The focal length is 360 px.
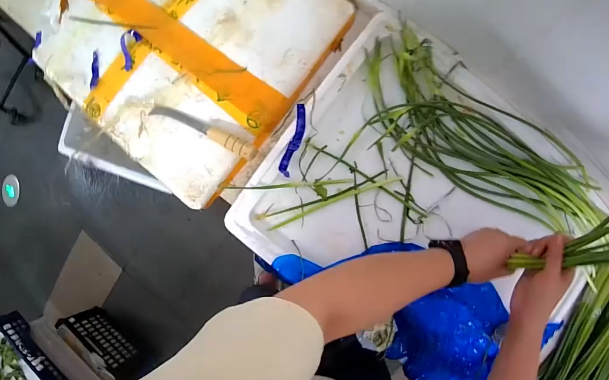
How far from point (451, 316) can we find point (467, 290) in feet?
0.17

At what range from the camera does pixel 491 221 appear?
545 mm

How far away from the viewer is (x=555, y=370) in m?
0.51

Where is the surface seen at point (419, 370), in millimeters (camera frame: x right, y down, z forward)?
(195, 298, 525)

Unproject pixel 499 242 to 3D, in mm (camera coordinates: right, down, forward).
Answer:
(276, 72, 455)

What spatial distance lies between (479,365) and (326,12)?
2.220 ft

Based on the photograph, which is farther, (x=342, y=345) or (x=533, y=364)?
(x=342, y=345)

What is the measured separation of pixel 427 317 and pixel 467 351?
0.11 m

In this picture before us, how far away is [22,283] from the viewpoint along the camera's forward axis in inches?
60.06

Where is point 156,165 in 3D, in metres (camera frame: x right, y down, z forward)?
(-0.254, -0.042, 0.584)

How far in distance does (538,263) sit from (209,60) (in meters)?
0.59

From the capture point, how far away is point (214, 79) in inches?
22.59

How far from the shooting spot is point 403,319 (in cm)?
54.9

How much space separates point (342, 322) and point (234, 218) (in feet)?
0.92

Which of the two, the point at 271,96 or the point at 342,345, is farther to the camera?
the point at 342,345

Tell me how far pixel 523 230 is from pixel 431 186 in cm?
18.6

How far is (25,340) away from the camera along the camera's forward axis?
0.89 metres

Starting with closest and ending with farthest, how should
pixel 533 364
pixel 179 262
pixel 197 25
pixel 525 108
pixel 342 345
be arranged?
pixel 533 364 < pixel 525 108 < pixel 197 25 < pixel 342 345 < pixel 179 262

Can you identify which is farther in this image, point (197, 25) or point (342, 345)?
point (342, 345)

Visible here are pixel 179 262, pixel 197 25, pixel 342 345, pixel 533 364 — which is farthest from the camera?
pixel 179 262

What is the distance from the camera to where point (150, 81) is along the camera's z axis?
0.58 metres

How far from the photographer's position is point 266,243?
1.862ft

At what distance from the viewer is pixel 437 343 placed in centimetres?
54.3
